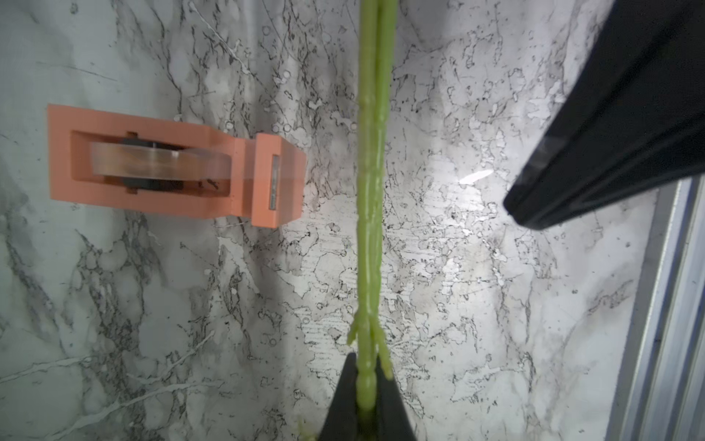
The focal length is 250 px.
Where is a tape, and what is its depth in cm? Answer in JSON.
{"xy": [171, 171], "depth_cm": 11.7}
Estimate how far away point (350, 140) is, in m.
0.171
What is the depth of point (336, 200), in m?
0.175
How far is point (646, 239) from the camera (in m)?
0.185
